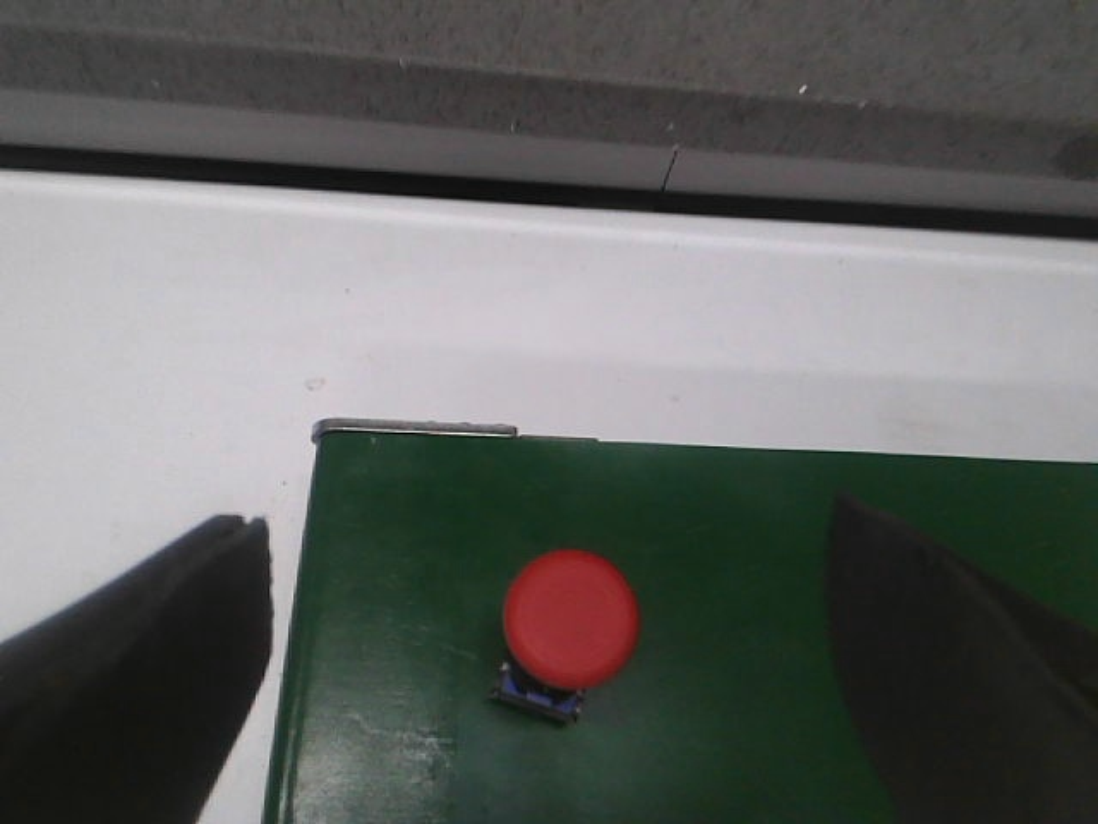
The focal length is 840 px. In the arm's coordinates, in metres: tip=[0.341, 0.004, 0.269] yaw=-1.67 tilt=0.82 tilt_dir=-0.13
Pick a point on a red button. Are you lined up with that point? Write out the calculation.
Red button: at (570, 610)
Going straight down, the gripper lands at: (504, 727)
Offset right in the picture ≈ 0.015 m
Offset up in the picture ≈ 0.028 m
Picture right, in the arm's axes = (cos(yaw), sin(yaw)) = (cos(-1.67), sin(-1.67)) = (-0.099, -0.995)
Picture up, in the arm's axes = (-sin(yaw), cos(yaw)) = (0.995, -0.099)
Move = offset right · picture right + offset up · picture up = 0.015 · (-0.099, -0.995) + 0.028 · (0.995, -0.099) = (0.026, -0.018) m
Goal = tip + move = (0.341, 0.004) + (0.026, -0.018) = (0.367, -0.014) m
Distance to move = √(0.026² + (-0.018)²) = 0.032 m
Lined up (within 0.02 m)? 0.032 ≥ 0.02, so no
